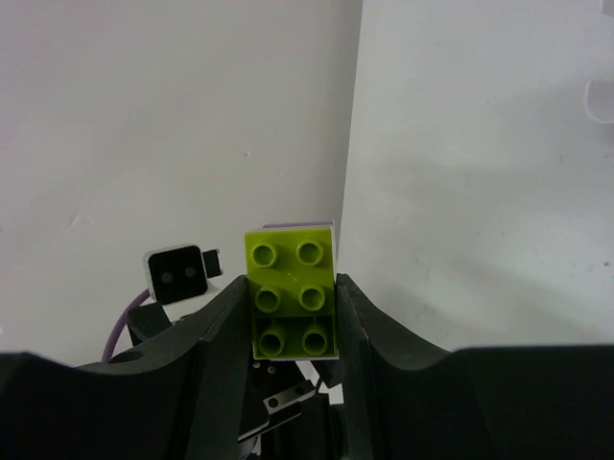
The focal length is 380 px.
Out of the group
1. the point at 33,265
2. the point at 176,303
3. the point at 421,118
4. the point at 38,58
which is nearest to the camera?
the point at 176,303

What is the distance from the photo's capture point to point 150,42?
59.6cm

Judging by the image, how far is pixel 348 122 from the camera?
704mm

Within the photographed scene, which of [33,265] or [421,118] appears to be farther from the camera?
[33,265]

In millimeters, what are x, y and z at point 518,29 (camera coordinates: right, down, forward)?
(158, -153, 282)

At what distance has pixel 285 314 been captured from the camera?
0.135 m

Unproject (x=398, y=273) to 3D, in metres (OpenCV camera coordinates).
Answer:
(0.106, 0.048, 0.450)

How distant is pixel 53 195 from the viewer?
23.37 inches

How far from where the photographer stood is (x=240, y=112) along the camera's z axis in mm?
651

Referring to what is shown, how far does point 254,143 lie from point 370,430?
25.20 inches

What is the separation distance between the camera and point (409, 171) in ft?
1.427

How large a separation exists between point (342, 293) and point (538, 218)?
0.202 m

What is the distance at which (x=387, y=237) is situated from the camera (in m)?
0.483

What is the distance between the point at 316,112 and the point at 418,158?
32.0 cm

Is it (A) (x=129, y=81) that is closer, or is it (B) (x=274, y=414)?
(B) (x=274, y=414)

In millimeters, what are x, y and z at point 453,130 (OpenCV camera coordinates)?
(136, -96, 356)

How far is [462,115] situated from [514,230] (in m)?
0.124

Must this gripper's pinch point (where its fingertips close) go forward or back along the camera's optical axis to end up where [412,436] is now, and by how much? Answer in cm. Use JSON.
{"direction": "back", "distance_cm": 9.8}

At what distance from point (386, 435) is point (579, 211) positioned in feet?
0.754

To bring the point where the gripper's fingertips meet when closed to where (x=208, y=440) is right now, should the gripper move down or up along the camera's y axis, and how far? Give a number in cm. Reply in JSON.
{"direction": "down", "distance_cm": 2.5}

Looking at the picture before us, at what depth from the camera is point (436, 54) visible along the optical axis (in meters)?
0.390

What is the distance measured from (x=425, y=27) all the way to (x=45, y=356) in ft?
2.457

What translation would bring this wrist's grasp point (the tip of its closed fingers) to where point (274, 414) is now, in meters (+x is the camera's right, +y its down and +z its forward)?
(-0.017, 0.099, 0.096)

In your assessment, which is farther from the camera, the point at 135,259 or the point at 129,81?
the point at 135,259

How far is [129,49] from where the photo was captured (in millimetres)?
589

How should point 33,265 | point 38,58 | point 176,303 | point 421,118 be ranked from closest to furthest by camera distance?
1. point 176,303
2. point 421,118
3. point 38,58
4. point 33,265

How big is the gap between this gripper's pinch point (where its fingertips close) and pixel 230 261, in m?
0.561
